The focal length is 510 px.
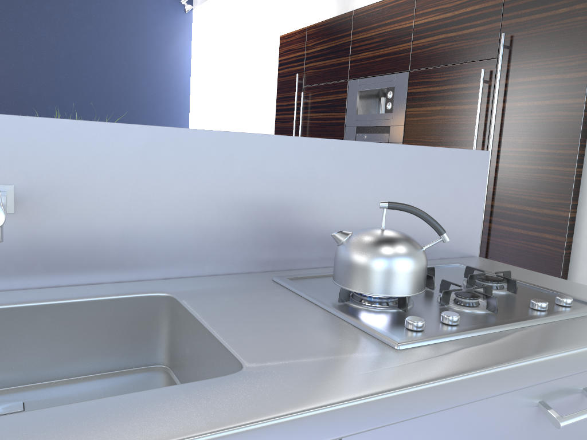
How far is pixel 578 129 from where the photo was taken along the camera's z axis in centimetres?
272

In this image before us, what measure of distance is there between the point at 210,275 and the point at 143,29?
6.77 metres

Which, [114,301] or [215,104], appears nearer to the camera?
[114,301]

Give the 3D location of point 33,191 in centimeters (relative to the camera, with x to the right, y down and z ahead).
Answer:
(-59, -7, 114)

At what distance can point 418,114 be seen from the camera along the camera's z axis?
3779mm

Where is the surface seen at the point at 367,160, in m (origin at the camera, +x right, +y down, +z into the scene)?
(0.23, -0.19, 1.58)

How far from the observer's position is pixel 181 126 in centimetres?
769

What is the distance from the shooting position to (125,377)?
1.17 meters

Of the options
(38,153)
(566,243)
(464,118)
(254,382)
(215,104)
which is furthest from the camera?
(215,104)

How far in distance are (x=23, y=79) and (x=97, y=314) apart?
21.6ft

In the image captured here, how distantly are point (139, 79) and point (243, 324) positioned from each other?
6.98 m

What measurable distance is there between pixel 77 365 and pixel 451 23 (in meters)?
3.28

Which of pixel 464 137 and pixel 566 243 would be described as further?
pixel 464 137

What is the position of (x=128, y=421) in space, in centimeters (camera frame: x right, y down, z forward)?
(-21, 26, 64)

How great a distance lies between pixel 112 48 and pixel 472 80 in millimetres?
5442

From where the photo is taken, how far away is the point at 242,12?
668 centimetres

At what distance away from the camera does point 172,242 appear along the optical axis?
1318 millimetres

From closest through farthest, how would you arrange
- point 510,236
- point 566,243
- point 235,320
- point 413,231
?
point 235,320 → point 413,231 → point 566,243 → point 510,236

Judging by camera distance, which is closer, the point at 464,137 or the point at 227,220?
the point at 227,220

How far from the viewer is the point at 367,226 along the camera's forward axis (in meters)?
1.62

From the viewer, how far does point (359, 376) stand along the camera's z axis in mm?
816

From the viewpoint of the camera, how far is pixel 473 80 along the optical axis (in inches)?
131

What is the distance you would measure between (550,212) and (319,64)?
2.83m
